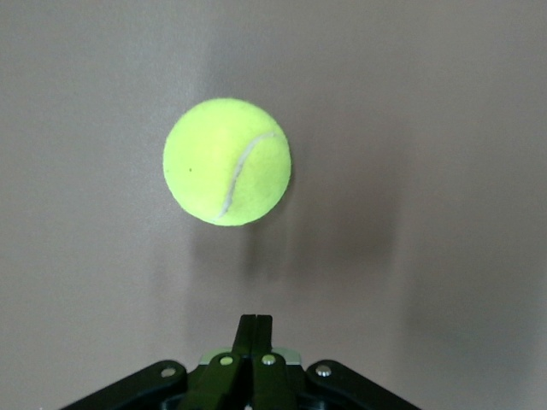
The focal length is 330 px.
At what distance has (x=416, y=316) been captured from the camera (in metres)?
0.233

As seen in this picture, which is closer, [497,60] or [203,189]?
[203,189]

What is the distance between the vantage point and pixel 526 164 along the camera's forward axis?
226 millimetres

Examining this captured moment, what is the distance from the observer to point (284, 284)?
220 millimetres

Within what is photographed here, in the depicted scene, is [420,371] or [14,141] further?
[420,371]

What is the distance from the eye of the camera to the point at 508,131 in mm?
222

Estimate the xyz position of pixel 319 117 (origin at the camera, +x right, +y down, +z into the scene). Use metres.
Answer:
(0.027, -0.058, 0.209)

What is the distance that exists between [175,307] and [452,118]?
0.220 m

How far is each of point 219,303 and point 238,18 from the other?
0.178m

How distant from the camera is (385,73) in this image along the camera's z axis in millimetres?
209

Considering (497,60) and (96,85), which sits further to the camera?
(497,60)

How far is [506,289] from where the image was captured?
23.7cm

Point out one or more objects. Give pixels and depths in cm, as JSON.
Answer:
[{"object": "ball", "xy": [228, 160], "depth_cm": 15.6}]

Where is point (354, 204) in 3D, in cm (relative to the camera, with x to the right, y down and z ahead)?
(5.1, -0.3, 21.8)

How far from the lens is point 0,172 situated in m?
0.194

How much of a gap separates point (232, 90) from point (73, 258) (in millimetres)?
143

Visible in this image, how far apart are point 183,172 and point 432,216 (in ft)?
0.546

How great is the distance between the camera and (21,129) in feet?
0.631
